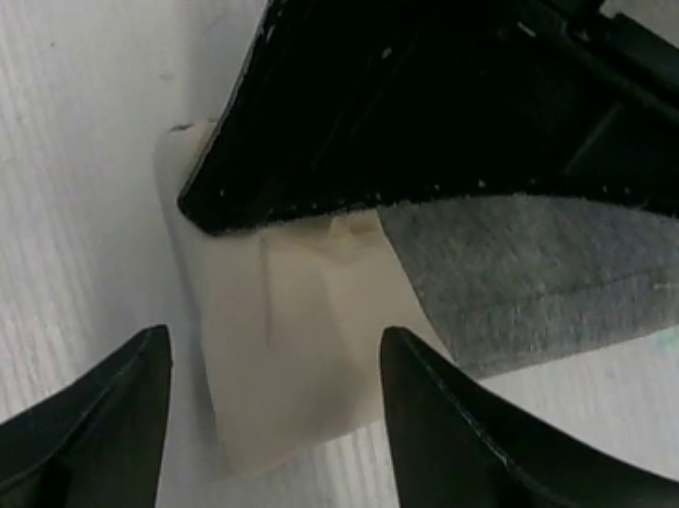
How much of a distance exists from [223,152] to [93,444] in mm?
85

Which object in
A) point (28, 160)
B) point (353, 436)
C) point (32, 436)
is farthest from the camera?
point (353, 436)

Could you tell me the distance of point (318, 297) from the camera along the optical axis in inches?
7.28

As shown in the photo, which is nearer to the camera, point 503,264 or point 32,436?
point 32,436

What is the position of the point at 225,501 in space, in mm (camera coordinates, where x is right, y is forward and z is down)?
(-30, 189, 63)

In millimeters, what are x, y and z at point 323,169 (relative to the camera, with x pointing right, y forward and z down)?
(-3, 151, -18)

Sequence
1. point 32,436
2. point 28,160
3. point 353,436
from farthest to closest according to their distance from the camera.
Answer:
1. point 353,436
2. point 28,160
3. point 32,436

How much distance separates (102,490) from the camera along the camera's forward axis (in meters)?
0.09

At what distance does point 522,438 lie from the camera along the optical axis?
3.82 inches

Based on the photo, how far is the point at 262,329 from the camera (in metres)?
0.18

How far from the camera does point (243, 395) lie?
182 millimetres

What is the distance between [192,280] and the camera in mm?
184

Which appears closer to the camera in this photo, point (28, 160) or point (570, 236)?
point (28, 160)

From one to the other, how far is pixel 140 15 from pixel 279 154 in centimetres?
5.9

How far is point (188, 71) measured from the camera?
0.596ft

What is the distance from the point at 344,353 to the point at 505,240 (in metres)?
0.06

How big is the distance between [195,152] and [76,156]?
0.097 feet

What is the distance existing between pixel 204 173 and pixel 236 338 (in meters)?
0.04

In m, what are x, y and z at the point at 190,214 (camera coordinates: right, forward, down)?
(-0.036, 0.171, -0.010)

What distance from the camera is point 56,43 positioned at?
174 millimetres

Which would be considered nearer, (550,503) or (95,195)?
(550,503)

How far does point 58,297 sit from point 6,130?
0.142ft

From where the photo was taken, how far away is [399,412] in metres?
0.13
